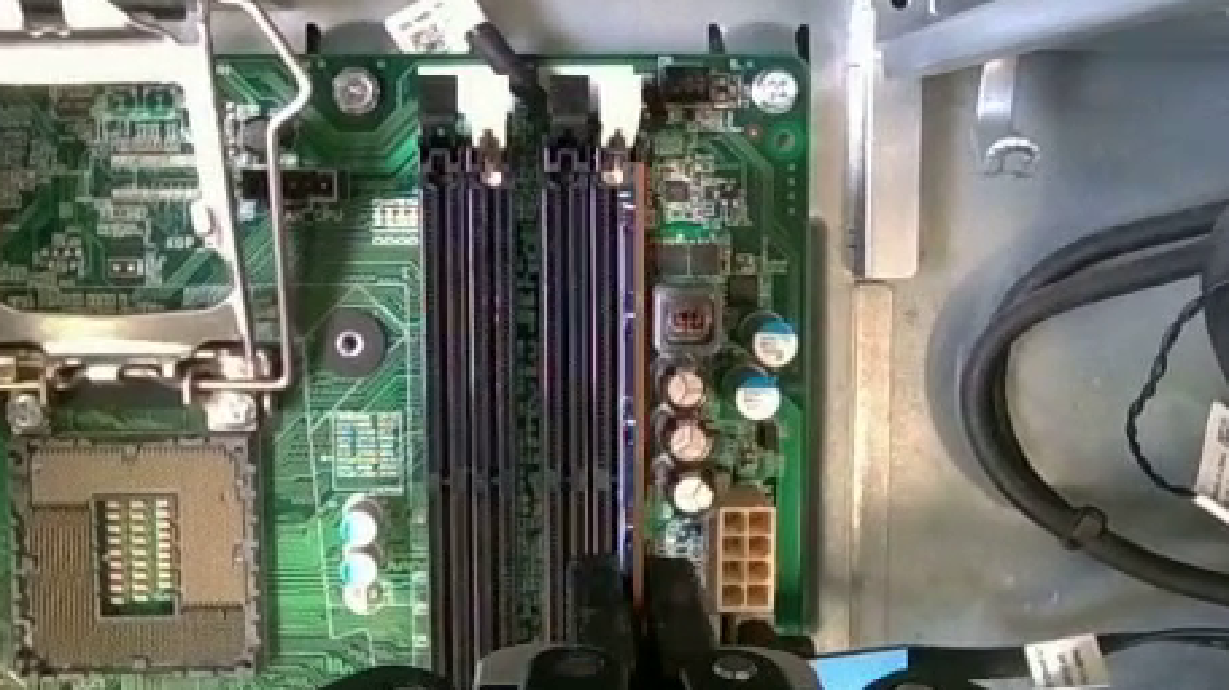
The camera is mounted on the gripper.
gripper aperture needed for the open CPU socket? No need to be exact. About 40 millimeters.
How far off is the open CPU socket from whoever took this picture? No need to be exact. Looks like 185 millimeters.
